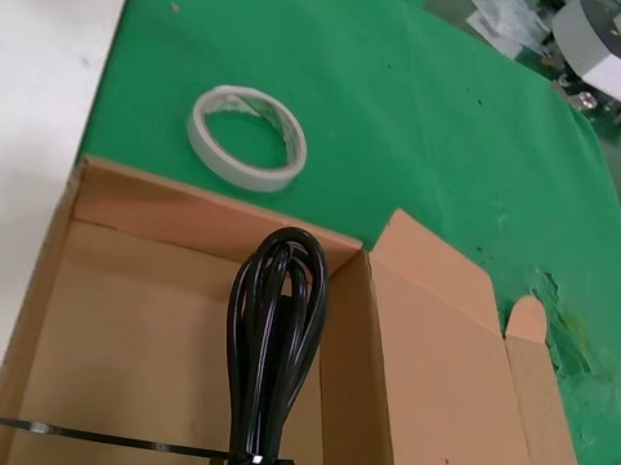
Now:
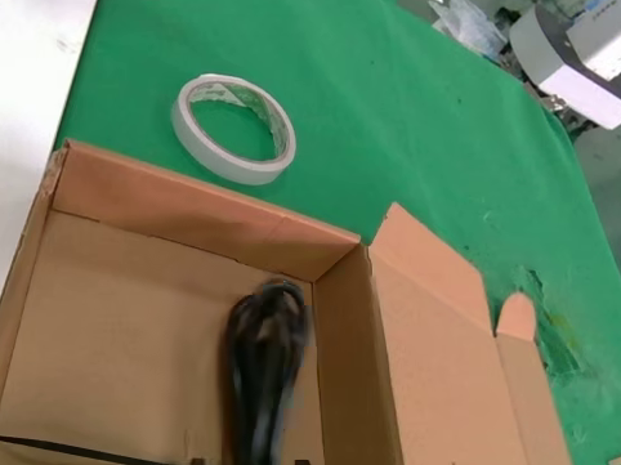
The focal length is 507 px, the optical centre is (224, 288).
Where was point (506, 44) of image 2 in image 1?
[549, 34]
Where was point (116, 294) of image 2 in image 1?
[130, 296]
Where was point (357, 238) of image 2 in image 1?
[359, 245]
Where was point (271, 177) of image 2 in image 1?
[280, 184]
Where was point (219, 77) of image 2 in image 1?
[234, 89]
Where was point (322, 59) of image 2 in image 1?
[338, 66]
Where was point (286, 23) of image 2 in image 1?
[303, 31]
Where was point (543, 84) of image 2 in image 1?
[586, 75]
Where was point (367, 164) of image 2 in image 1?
[379, 169]
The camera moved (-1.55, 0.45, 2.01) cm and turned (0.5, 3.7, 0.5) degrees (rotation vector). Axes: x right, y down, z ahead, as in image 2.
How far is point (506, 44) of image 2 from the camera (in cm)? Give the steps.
Match in image 1: (549, 34)
Lens distortion: small
Without the rotation = (549, 34) rotated by (-0.5, -3.7, -0.5) degrees = (501, 46)
Parallax in x = 501 − 506 = -5 px, too small to triangulate
Estimated depth ≈ 278.3 cm
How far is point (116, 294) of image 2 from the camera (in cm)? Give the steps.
Match in image 1: (130, 296)
Lens distortion: small
Without the rotation = (130, 296) rotated by (-0.5, -3.7, -0.5) degrees = (96, 302)
Parallax in x = 96 − 116 = -20 px
Pixels from centre = 96 − 224 = -128 px
Depth = (focal length × move right − pixels from centre × move ahead) ÷ parallax = (507 × (-1.55) − (-128) × 2.01) ÷ (-20) = (-785.85 − (-257.28)) ÷ (-20) = -528.57 ÷ (-20) = 26.4 cm
